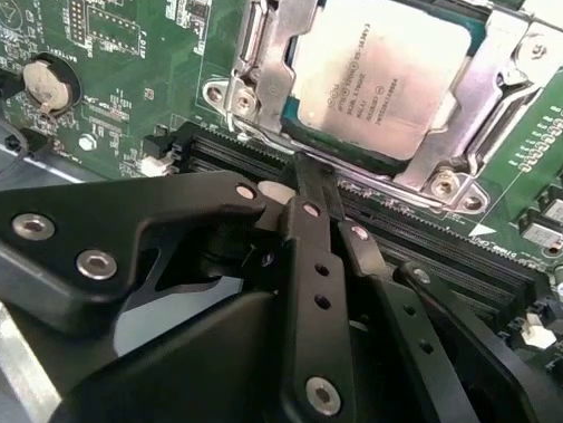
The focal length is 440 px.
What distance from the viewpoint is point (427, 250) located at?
6.42 inches

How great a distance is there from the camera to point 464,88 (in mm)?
118

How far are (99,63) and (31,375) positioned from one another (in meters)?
0.128

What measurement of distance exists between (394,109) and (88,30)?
0.361ft

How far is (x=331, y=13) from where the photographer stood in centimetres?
11.7

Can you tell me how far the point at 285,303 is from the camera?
8.4cm

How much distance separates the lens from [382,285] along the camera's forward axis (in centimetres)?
10.4

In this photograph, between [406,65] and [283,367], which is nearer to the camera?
[283,367]

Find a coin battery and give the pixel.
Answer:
[48,84]

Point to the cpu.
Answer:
(386,70)

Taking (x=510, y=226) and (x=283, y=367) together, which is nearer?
(x=283, y=367)

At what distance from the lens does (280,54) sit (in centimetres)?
13.0

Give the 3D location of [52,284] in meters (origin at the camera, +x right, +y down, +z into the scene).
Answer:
(-0.035, 0.011, 0.066)

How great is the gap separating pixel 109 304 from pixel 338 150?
96 millimetres

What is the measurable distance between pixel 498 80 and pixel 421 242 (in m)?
0.065

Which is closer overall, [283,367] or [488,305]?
[283,367]

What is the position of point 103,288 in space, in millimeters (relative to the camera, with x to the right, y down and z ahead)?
(-28, 12, 70)

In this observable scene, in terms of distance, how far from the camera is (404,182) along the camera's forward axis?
0.470ft

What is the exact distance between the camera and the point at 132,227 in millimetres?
84
